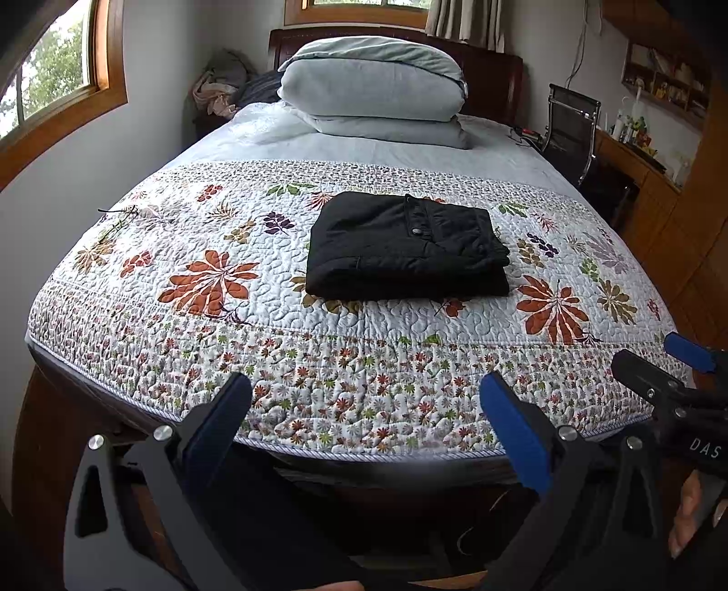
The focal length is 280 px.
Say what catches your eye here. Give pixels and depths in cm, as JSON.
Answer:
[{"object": "floral quilt", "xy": [273, 355], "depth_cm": 34.6}]

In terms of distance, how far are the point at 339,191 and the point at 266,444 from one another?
0.613 metres

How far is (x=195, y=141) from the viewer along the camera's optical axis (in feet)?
5.078

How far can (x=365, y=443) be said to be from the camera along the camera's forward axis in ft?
0.972

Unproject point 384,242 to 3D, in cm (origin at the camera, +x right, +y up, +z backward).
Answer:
(2.8, 8.2, -41.3)

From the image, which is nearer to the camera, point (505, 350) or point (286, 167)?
point (505, 350)

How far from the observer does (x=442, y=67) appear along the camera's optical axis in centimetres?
81.7

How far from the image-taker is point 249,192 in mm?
647

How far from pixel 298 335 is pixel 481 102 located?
2.110 m

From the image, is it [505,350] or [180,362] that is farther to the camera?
[505,350]

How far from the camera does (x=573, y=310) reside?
43.0 centimetres

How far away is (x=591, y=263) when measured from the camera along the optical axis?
53.2 cm

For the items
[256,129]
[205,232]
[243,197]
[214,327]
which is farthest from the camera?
[256,129]

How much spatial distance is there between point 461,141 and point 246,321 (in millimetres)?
1086

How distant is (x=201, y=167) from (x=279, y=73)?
1251 millimetres

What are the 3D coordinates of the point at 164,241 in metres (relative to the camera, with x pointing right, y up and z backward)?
(-0.435, 0.122, -0.479)

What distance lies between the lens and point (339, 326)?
0.387 metres

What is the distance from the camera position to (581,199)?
0.853m
